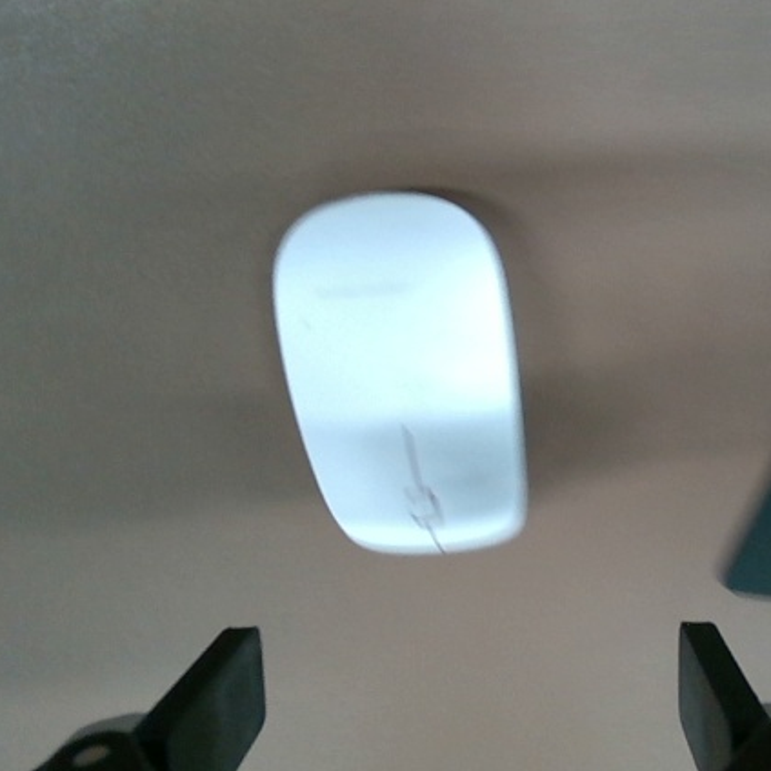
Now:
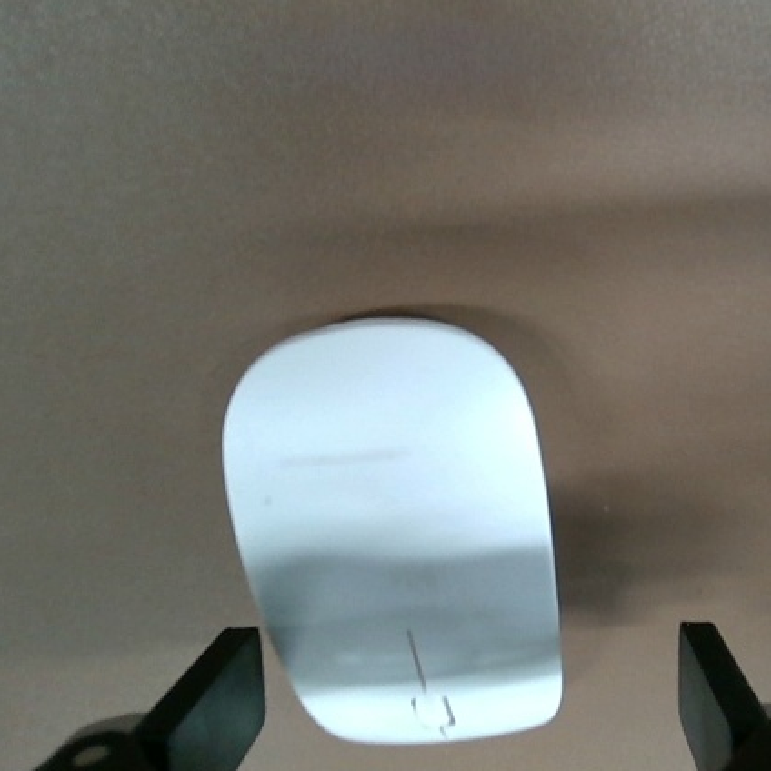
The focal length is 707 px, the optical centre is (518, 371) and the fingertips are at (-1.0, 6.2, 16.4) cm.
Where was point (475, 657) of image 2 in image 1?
[459, 475]
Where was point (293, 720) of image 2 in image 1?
[322, 531]
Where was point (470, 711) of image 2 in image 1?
[457, 525]
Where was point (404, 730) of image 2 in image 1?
[409, 540]
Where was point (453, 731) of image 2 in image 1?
[446, 544]
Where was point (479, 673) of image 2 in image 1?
[463, 489]
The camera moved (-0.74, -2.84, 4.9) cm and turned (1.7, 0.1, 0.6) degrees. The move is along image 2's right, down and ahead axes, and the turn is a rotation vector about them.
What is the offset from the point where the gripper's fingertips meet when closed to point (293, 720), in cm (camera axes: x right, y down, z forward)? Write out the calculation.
In image 1: (322, 531)
Lens distortion: small
With the camera's turn undone = (322, 531) rotated by (-1.7, -0.1, -0.6) degrees = (321, 555)
Shift in y = 555 - 720 = -165 px
Pixels from centre = 555 - 371 = 184 px
Depth = (focal length * move down - pixels from centre * move ahead) / shift = (707 * (-2.84) - 184 * 4.9) / (-165) = (-2007.88 - 901.6) / (-165) = -2909.48 / (-165) = 17.6 cm
Right of the camera = (x - centre x) * depth / focal length = (293 - 518) * 17.6 / 707 = -5.6 cm
Down from the camera = (y - centre y) * depth / focal length = (720 - 371) * 17.6 / 707 = 8.7 cm
From the fingertips = (right, down, depth) - fingertips = (-5.6, 8.7, 17.6) - (-1.0, 6.2, 16.4) = (-4.6, 2.5, 1.2) cm
Between the fingers? no
